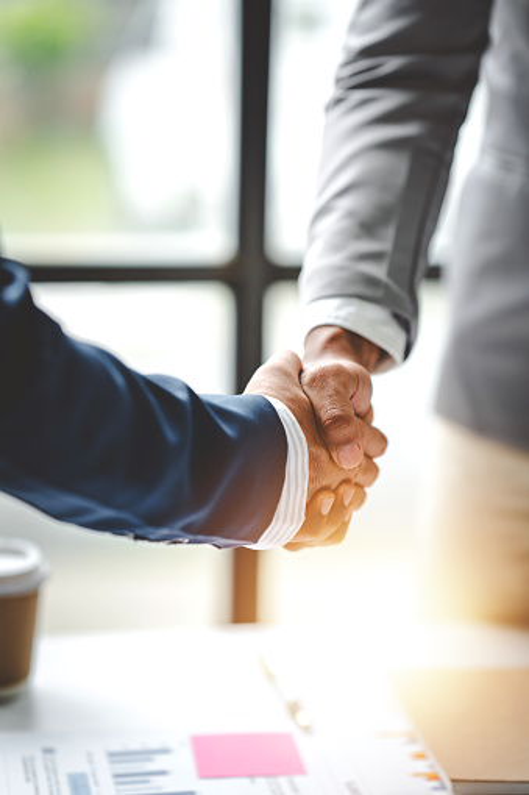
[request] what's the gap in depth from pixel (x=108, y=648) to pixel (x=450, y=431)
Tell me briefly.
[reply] Pixel (x=450, y=431) sits 0.21m further back.
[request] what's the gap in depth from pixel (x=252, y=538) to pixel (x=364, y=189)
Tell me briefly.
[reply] Pixel (x=364, y=189) sits 0.26m further back.
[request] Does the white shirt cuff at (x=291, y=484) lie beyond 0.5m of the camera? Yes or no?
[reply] Yes.
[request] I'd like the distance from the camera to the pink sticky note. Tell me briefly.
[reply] The depth is 1.15m.
